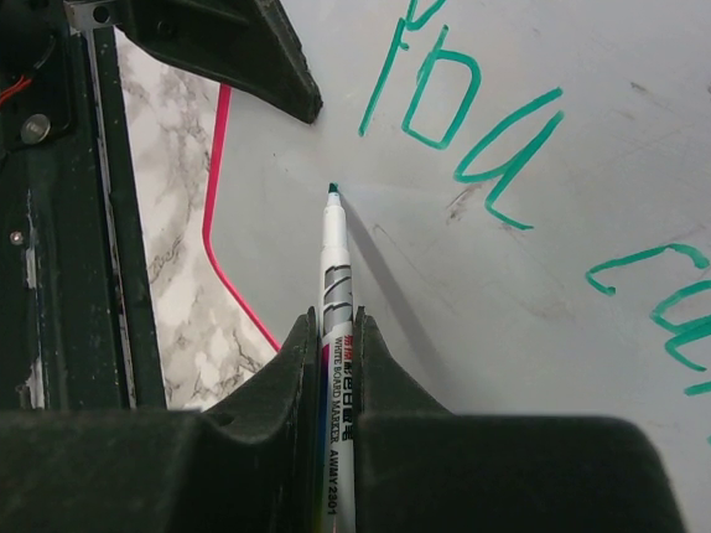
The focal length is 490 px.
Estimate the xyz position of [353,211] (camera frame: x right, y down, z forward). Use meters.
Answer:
(-0.001, -0.020, 0.178)

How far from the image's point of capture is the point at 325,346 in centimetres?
12.6

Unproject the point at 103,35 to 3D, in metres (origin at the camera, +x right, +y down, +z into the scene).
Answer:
(-0.242, -0.222, 0.463)

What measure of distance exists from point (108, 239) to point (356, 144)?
315 mm

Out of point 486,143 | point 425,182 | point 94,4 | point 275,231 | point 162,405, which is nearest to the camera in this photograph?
point 486,143

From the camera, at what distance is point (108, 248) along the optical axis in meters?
0.40

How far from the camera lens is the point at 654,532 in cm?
3.0

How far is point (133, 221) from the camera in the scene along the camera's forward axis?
0.40m

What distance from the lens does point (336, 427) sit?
9.8cm

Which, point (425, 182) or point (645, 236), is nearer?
point (645, 236)

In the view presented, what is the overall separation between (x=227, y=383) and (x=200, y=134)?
8.07 inches

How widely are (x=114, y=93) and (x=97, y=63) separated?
0.143ft

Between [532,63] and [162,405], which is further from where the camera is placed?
[162,405]

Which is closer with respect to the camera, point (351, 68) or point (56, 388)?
point (351, 68)

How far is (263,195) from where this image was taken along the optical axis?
221 mm

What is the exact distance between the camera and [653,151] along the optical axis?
0.10 m

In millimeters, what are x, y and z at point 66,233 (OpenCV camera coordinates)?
(-242, -27, 407)

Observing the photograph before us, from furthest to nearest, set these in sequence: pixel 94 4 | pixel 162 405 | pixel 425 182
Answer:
1. pixel 162 405
2. pixel 94 4
3. pixel 425 182

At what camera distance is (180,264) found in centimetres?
37.5

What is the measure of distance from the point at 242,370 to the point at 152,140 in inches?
8.42

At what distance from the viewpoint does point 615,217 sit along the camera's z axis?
0.370ft

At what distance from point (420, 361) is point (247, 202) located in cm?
11.3

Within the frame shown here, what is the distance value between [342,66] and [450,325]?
93 mm
